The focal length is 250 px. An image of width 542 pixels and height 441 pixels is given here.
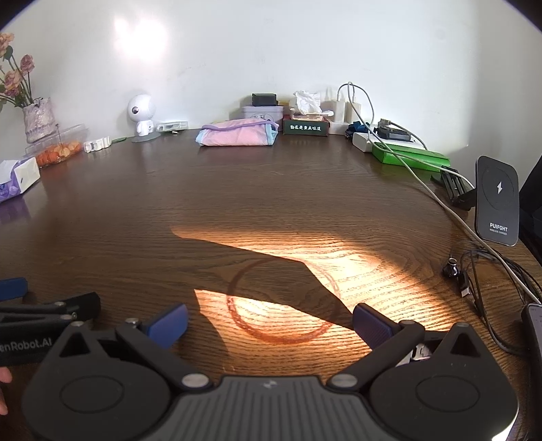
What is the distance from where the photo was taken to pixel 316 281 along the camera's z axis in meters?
0.178

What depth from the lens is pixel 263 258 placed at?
7.89 inches

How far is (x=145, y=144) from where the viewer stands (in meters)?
0.566

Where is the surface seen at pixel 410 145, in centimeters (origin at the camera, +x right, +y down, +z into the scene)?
(29.1, -16.4, 45.9)

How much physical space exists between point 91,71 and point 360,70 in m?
0.839

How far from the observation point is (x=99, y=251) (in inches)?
8.09

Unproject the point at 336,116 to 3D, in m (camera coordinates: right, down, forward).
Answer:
(0.162, -0.263, 0.589)

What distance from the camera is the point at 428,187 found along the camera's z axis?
13.42 inches

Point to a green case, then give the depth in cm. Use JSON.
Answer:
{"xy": [410, 158], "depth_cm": 39.0}

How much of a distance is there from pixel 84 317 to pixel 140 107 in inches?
24.81

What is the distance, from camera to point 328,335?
139 millimetres

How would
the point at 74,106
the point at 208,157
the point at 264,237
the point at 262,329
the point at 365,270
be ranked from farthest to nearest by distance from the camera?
the point at 74,106
the point at 208,157
the point at 264,237
the point at 365,270
the point at 262,329

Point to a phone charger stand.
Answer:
(498, 201)

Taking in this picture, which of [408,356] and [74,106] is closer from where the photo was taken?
[408,356]

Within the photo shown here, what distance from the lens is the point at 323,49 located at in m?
0.590

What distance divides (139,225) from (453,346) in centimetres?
27.5

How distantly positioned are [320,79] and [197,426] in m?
0.759

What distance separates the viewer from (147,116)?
59.5cm

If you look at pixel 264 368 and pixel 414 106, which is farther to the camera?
pixel 414 106
